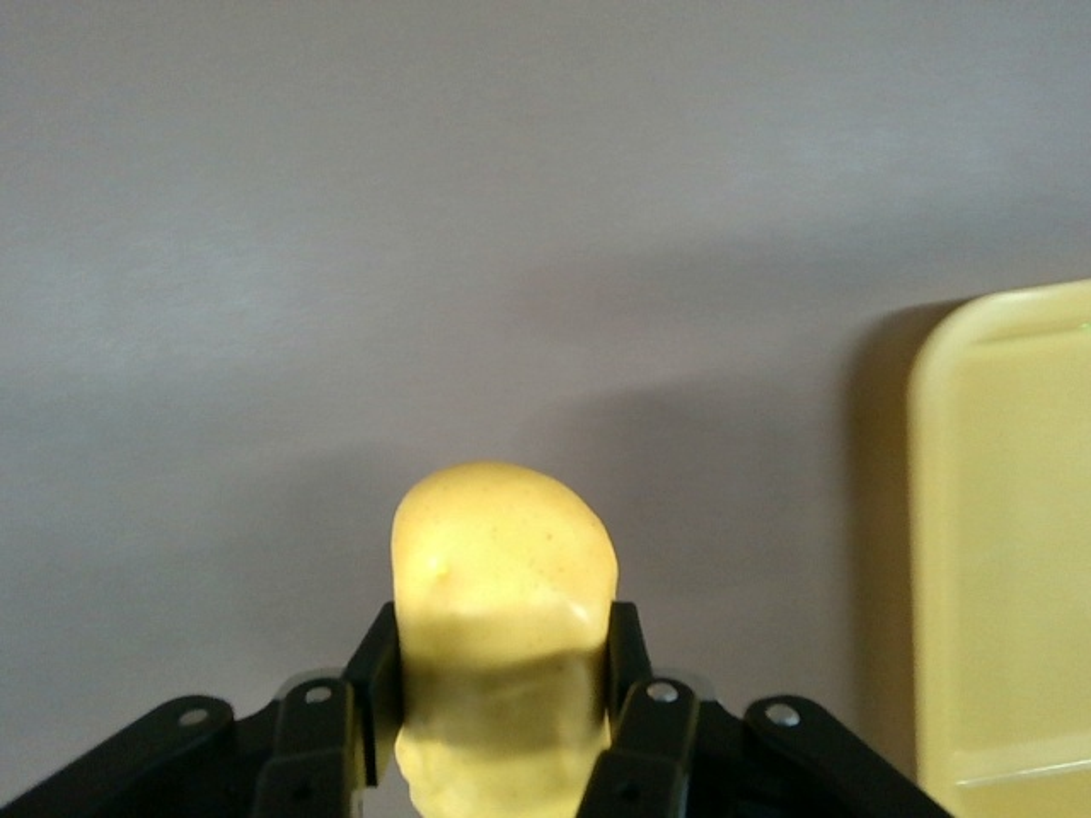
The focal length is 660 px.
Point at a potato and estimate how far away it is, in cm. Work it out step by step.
Location: (503, 571)
Opposite edges: (399, 639), (606, 639)
Span in the image = 606 - 399 = 207 px
Actual span ≈ 4.4 cm
Depth = focal length × actual span / span in the image = 660 × 4.4 / 207 = 14.0 cm
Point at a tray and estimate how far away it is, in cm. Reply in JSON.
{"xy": [1006, 546], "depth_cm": 27.5}
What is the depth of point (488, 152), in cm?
24.2
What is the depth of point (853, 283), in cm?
25.7
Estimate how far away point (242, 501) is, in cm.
26.0
